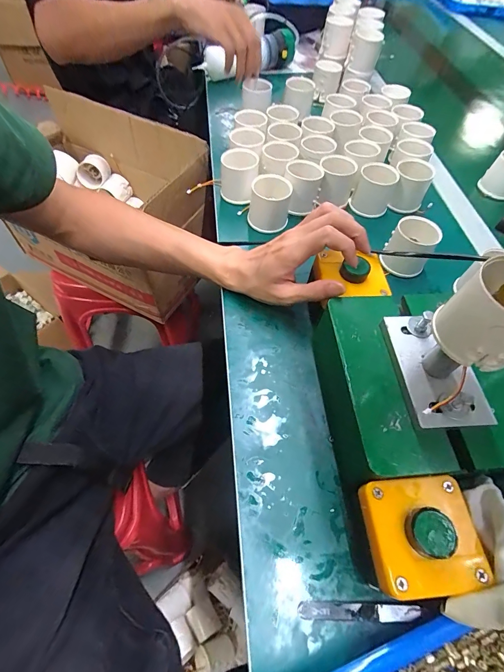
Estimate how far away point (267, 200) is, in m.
0.415
